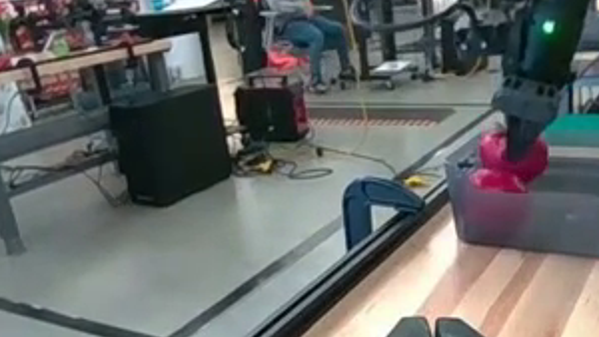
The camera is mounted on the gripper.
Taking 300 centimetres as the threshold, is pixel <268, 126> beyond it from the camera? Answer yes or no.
yes
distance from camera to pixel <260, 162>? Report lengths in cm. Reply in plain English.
The distance between the lens and pixel <260, 162> is 440.6 centimetres.
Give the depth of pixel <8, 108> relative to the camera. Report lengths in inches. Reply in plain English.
The camera is separated from pixel <8, 108> by 165.4 inches.
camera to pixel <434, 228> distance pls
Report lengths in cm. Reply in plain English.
Relative to the camera, pixel <434, 228> sits at a depth of 65.8 centimetres.
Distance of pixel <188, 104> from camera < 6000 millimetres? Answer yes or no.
yes
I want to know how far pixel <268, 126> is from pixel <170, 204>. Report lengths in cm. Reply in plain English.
A string stretched from pixel <268, 126> to pixel <170, 204> would measure 125.3 centimetres.
